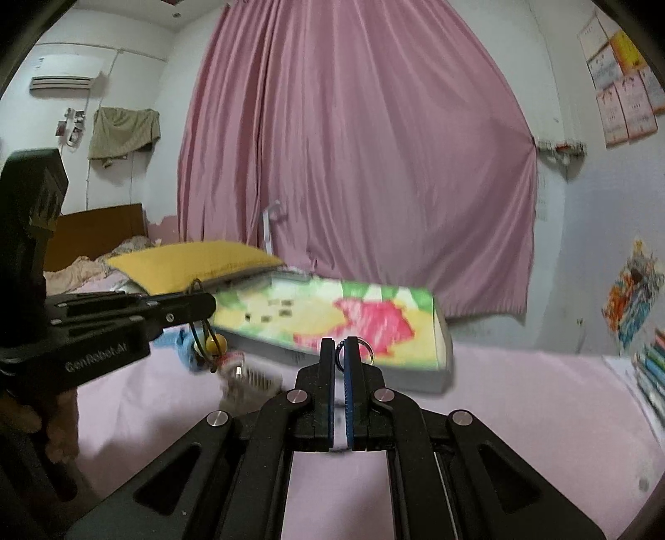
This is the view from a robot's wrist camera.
**Question:** Point to a pink cloth.
**Answer:** (520, 399)

